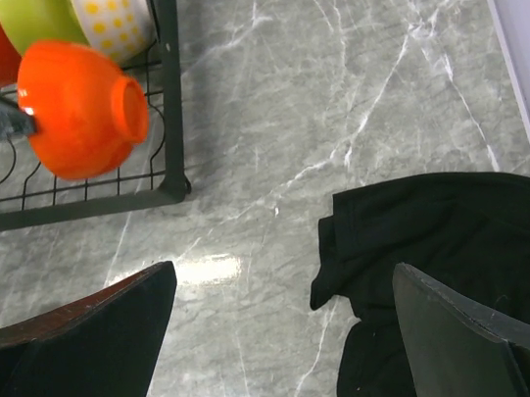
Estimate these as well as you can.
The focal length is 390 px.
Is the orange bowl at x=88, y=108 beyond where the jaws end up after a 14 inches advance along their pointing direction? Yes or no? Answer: no
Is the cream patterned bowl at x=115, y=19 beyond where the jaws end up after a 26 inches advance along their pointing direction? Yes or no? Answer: no
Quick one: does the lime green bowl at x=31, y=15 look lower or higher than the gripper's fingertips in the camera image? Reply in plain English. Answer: The lime green bowl at x=31, y=15 is higher in the camera image.
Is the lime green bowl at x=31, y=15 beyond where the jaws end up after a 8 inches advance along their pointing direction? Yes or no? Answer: yes
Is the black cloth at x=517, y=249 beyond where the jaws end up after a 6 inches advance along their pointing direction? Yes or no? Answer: no
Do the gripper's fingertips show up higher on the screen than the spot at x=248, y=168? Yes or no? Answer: No.
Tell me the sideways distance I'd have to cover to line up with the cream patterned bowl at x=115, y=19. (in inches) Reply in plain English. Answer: Around 6.5 inches left.
